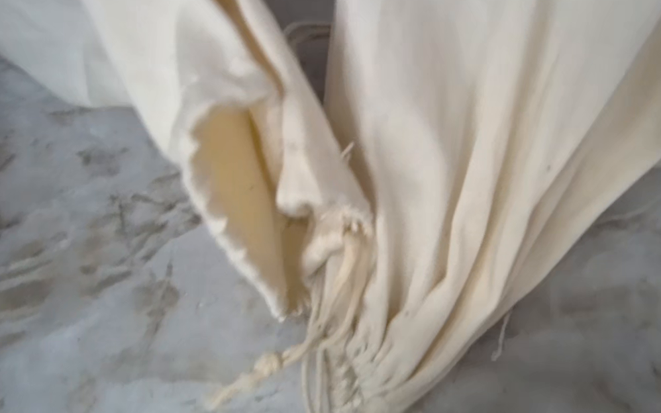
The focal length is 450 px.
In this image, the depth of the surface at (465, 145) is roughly 9.9 cm.
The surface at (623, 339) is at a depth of 12.8 cm.
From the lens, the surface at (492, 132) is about 9.4 cm away.
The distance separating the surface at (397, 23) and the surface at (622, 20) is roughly 4.7 cm.
